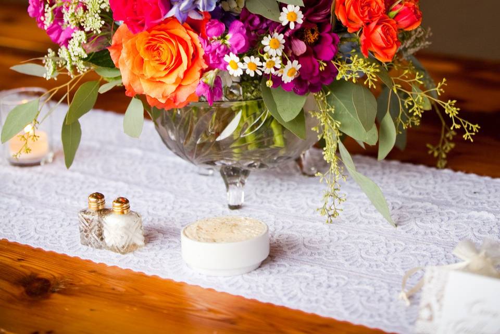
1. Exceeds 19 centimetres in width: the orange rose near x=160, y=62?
no
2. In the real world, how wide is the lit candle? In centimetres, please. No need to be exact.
The span of the lit candle from edge to edge is 5 centimetres.
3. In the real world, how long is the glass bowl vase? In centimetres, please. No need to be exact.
In the real world, the longest dimension of the glass bowl vase is about 15 centimetres.
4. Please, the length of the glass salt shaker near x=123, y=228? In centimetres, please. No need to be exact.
Tip to tip, the glass salt shaker near x=123, y=228 measures about 5 centimetres.
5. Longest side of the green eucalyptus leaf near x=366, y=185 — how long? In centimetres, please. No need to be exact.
At full length, the green eucalyptus leaf near x=366, y=185 measures close to 10 centimetres.
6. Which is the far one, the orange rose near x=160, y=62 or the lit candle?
Of the orange rose near x=160, y=62 and the lit candle, the more distant from the viewpoint is the lit candle.
